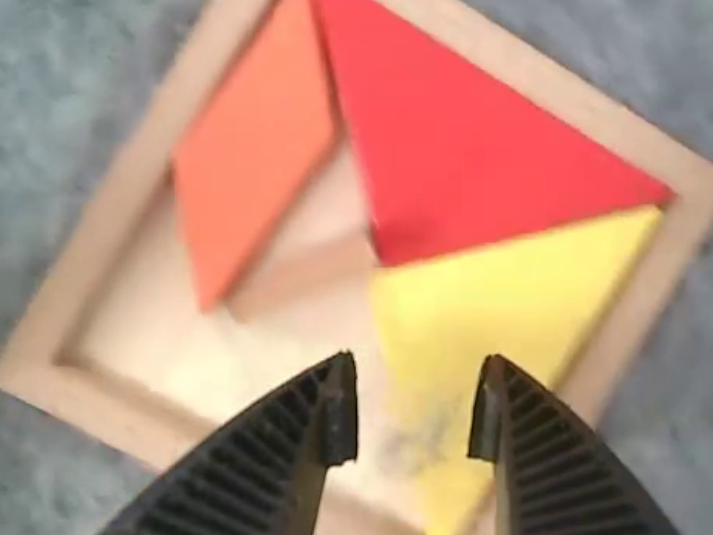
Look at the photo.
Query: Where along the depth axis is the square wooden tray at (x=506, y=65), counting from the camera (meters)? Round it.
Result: 0.16 meters
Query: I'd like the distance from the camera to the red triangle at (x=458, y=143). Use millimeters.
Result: 156 millimeters
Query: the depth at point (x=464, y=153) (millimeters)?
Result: 156 millimeters
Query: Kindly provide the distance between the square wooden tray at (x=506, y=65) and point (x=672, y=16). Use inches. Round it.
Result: 2 inches
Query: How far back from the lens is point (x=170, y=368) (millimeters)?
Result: 165 millimeters
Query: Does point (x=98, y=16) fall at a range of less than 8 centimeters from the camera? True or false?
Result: False
